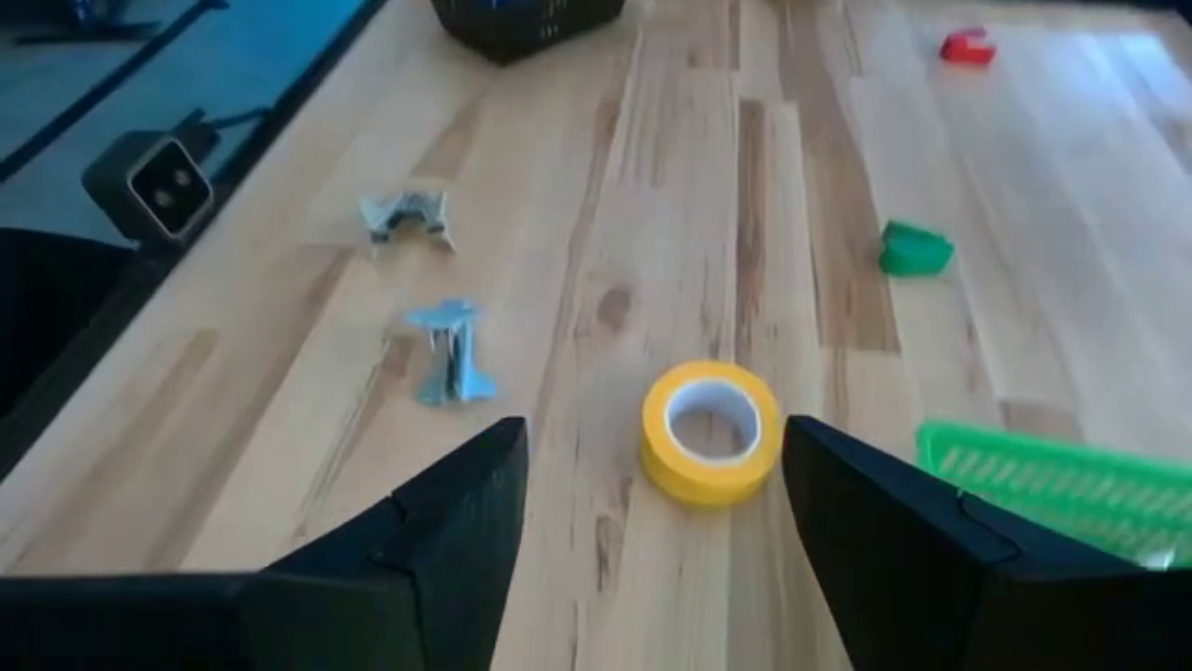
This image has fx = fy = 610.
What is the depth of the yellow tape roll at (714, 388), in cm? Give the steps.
Physical size ≈ 6.5 cm
Edges: (712, 362), (712, 506)
Size in the image = 506 - 362 = 144 px
Depth = focal length * physical size / size in the image = 610 * 6.5 / 144 = 27.5 cm
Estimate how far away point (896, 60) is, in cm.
50.2
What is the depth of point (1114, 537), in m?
0.241
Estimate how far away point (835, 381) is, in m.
0.308
